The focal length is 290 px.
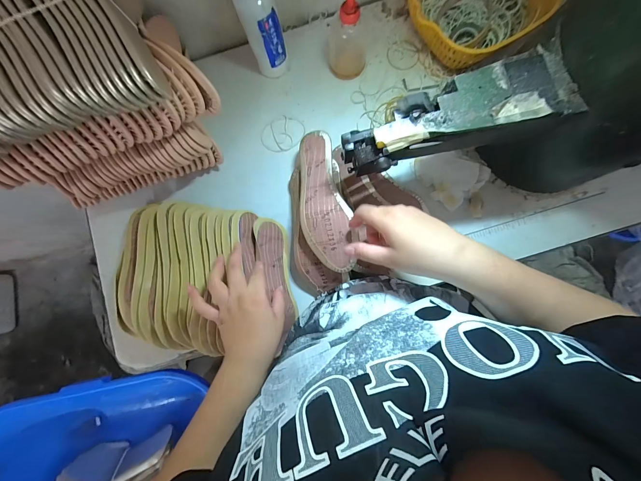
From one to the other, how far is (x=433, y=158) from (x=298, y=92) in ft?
0.88

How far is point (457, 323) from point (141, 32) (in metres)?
0.47

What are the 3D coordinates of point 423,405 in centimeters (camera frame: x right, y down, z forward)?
(6.8, 10.9, 18.9)

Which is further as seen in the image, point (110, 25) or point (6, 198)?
point (6, 198)

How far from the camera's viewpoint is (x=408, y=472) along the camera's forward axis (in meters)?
0.15

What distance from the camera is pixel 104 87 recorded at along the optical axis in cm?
28.1

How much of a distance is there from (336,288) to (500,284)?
226mm

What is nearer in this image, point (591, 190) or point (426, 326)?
point (426, 326)

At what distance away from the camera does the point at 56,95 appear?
0.28 meters

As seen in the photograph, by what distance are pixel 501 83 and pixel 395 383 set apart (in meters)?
0.33

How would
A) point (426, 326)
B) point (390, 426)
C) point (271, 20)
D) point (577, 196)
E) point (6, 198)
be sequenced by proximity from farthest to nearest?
point (6, 198) > point (577, 196) > point (271, 20) > point (426, 326) > point (390, 426)

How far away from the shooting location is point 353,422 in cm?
18.5

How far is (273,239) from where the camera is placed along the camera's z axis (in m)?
0.48

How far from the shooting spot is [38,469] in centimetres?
57.9

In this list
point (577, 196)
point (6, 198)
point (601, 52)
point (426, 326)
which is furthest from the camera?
point (6, 198)

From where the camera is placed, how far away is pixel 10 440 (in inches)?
21.43

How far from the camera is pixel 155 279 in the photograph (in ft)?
1.42

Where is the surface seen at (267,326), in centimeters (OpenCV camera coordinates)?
(-6.8, 10.9, 36.4)

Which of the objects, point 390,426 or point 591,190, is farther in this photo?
point 591,190

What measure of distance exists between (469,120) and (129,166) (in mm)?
447

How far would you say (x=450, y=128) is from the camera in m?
0.31

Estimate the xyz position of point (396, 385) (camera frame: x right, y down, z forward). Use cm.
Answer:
(5.4, 10.4, 20.5)

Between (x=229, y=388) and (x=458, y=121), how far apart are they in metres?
0.41
